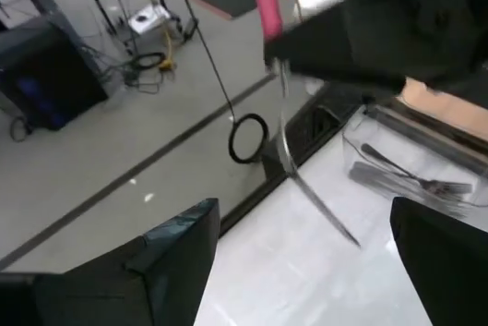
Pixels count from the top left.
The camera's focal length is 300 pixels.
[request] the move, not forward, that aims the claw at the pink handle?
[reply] left: 1.3 centimeters and up: 7.8 centimeters
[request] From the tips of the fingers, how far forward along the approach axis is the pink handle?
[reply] 8.1 centimeters
